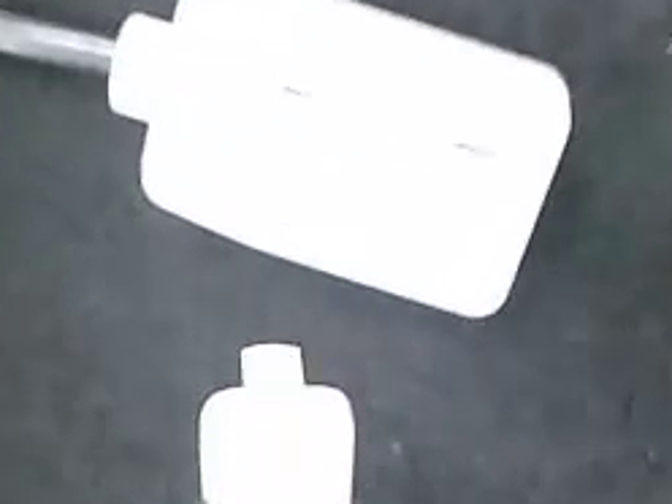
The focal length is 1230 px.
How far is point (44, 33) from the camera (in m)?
0.163
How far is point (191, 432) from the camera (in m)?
0.186
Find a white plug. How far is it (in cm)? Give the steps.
Location: (369, 144)
Endpoints: (113, 60), (540, 203)
Size in the image = √((540 − 113)² + (203 − 60)²) = 450 px
Actual size ≈ 5.7 cm
Depth = focal length × actual size ÷ size in the image = 1230 × 5.7 ÷ 450 = 15.6 cm
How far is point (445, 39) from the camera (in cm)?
15.3
